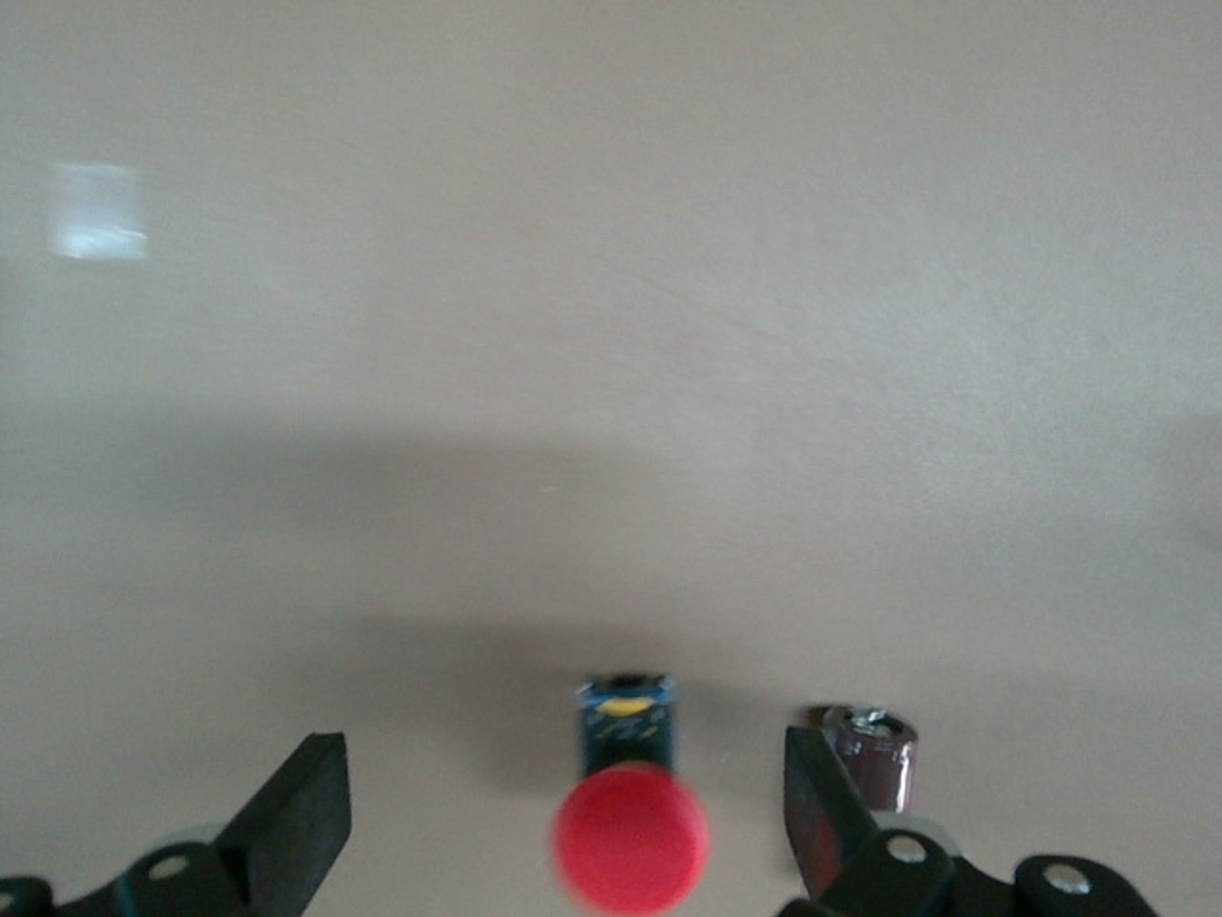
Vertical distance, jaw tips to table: 87 mm
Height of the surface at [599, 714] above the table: 23 mm
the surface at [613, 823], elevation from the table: 61 mm
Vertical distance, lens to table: 244 mm
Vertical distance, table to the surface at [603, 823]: 61 mm
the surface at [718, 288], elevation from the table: 0 mm
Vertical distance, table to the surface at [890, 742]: 17 mm
